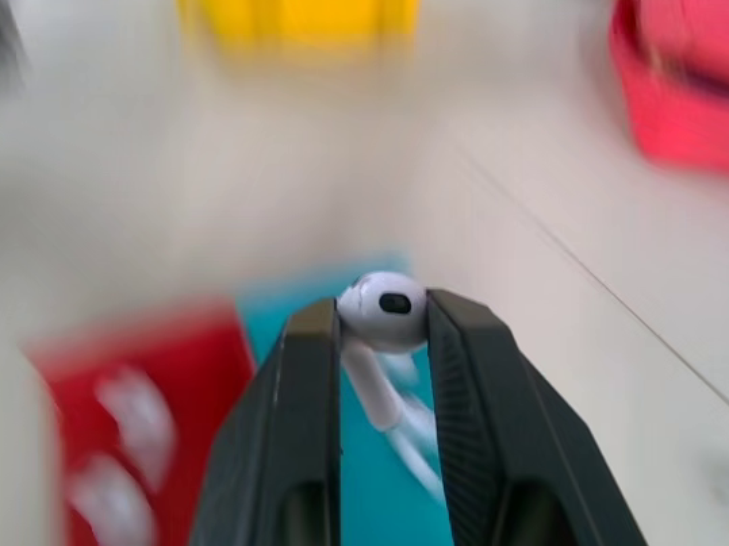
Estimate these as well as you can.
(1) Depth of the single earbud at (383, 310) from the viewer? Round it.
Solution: 10 centimetres
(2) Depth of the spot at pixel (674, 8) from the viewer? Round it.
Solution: 38 centimetres
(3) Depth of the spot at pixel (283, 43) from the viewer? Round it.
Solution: 38 centimetres
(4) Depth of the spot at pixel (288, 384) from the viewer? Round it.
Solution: 7 centimetres
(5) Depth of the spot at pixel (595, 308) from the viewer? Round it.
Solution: 27 centimetres
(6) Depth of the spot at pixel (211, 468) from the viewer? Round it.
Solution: 6 centimetres
